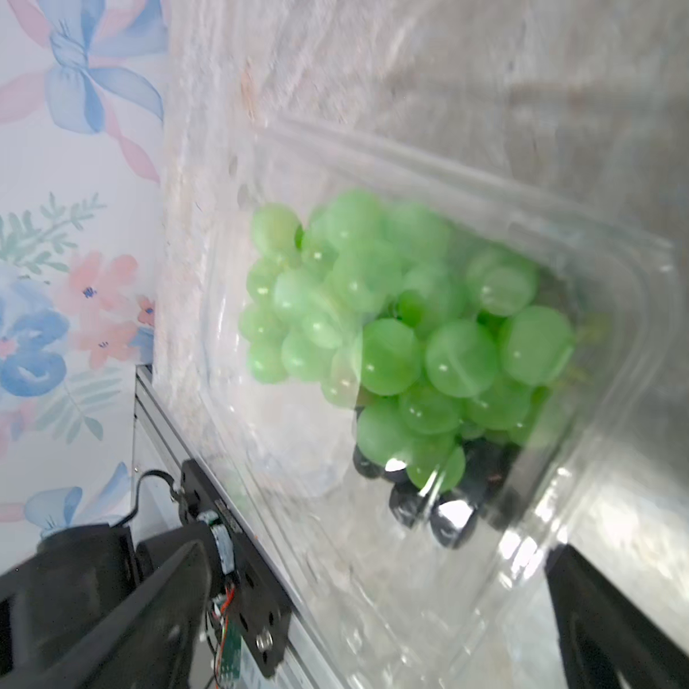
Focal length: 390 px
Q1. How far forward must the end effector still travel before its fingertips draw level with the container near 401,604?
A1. 6.0 centimeters ahead.

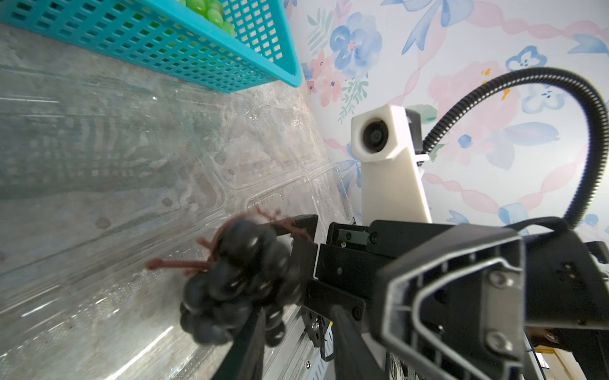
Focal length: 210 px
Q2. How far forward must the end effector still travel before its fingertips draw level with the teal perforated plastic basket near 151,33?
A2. 13.1 centimeters ahead.

